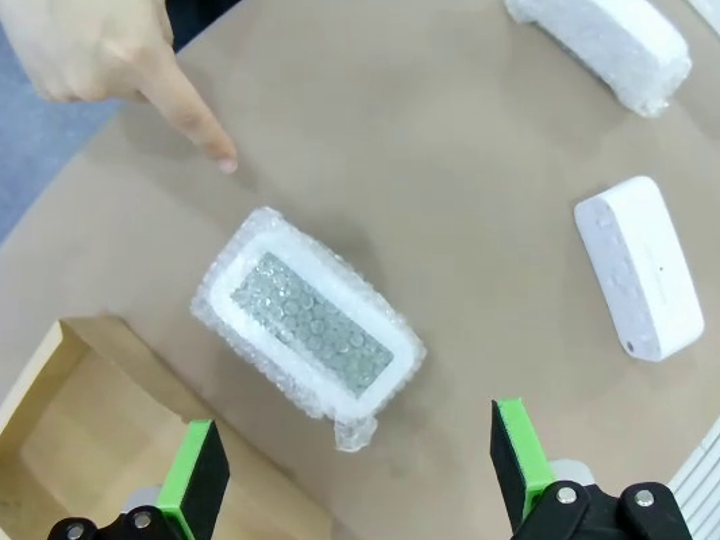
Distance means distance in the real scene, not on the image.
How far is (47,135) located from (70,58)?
4.601ft

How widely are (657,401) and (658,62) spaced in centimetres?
29.1

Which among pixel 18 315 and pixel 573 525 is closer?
pixel 573 525

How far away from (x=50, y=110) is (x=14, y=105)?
0.570 ft

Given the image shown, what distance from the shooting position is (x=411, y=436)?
14.57 inches

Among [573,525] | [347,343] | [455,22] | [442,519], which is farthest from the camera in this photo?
[455,22]

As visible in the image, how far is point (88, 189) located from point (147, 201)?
6.1 cm

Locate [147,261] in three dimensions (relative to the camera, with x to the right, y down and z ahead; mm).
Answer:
(-172, -8, 375)

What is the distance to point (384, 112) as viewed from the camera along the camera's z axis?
386 mm

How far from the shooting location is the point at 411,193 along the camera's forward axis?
15.04 inches

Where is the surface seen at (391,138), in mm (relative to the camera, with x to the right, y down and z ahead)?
(25, -106, 384)

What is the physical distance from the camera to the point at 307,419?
369mm

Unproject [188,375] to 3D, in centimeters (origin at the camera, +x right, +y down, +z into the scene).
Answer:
(-13.6, 8.4, 36.9)

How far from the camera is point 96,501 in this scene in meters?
0.355

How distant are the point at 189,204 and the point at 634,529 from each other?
0.371 m

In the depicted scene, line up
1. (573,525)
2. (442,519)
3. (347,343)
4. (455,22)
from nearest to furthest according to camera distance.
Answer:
(573,525) → (347,343) → (442,519) → (455,22)

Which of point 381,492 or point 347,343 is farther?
point 381,492

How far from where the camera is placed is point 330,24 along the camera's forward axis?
39.0 centimetres

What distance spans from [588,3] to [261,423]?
42.6 centimetres

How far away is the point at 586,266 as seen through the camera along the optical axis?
0.382m

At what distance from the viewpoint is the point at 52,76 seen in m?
0.207

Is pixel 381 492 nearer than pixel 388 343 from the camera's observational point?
No

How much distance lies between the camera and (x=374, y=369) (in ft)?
1.043
